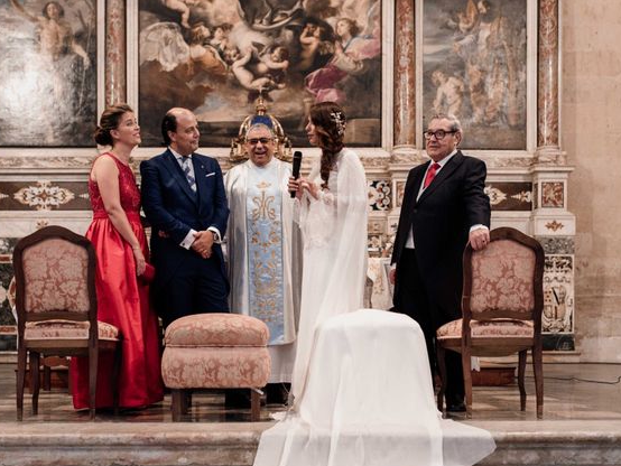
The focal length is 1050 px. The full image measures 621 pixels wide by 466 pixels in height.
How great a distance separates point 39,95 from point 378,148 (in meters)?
3.49

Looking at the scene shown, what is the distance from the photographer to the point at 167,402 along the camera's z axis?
21.8 feet

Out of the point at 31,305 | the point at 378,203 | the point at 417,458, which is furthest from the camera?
the point at 378,203

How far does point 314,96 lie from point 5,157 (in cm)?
319

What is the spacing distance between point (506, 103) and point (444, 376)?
5.40 m

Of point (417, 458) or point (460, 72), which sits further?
point (460, 72)

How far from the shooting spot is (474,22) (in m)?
10.8

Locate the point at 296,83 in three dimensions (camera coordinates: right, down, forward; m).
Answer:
(-0.14, -1.53, 10.81)

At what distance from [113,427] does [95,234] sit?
137cm

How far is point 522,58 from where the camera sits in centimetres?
1080

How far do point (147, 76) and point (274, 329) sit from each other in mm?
4987

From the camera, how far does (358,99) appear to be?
1082 cm

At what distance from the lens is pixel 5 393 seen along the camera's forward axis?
24.1ft

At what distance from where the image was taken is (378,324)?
16.6ft

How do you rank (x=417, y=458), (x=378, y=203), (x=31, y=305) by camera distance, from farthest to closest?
1. (x=378, y=203)
2. (x=31, y=305)
3. (x=417, y=458)

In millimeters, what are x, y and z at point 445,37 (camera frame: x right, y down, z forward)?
(1391, -2015, 10857)

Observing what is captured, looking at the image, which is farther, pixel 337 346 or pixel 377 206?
pixel 377 206

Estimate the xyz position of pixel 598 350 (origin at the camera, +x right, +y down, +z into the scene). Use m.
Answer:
(2.95, 1.20, 10.81)

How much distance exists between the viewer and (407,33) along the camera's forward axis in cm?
1069

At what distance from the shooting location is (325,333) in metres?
5.06

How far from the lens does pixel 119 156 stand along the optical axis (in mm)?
6273

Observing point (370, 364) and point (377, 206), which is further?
point (377, 206)

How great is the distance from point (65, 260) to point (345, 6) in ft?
19.3
